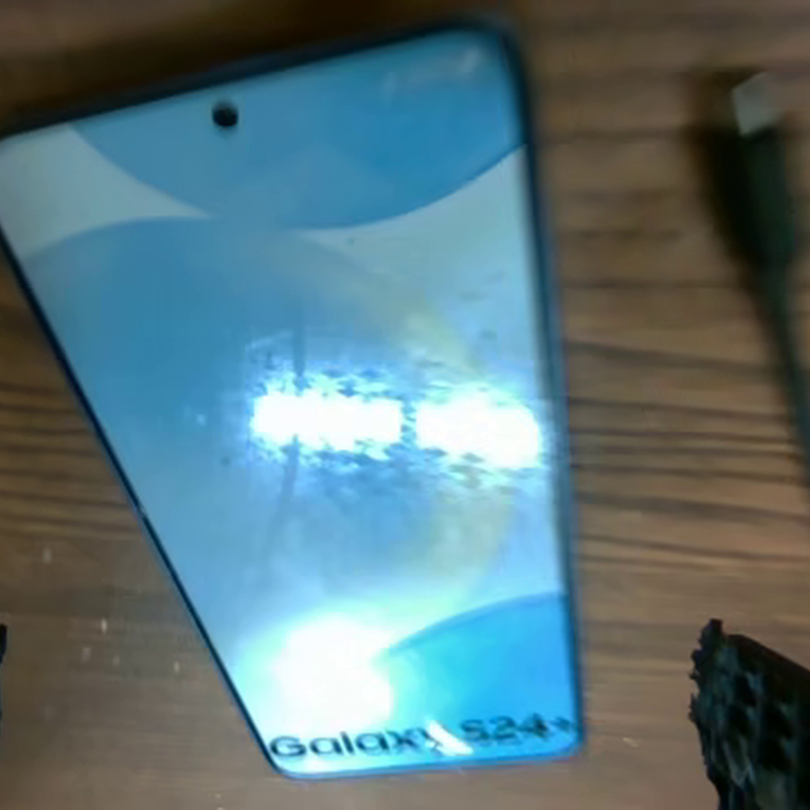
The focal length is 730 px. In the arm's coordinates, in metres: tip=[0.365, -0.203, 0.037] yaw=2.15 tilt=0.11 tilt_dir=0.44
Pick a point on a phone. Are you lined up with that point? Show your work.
Phone: pixel (271, 228)
Where the gripper would land: (353, 504)
Offset right in the picture ≈ -0.011 m
Offset up in the picture ≈ 0.048 m
Picture right, in the arm's axes = (cos(yaw), sin(yaw)) = (cos(2.15), sin(2.15)) = (-0.547, 0.837)
Picture up, in the arm's axes = (-sin(yaw), cos(yaw)) = (-0.837, -0.547)
Move = offset right * picture right + offset up * picture up = -0.011 * (-0.547, 0.837) + 0.048 * (-0.837, -0.547) = (-0.034, -0.035) m
Goal = tip + move = (0.365, -0.203) + (-0.034, -0.035) = (0.331, -0.238) m
Distance to move = sqrt((-0.034)^2 + (-0.035)^2) = 0.049 m
Lined up (within 0.02 m)? 0.049 >= 0.02, so no
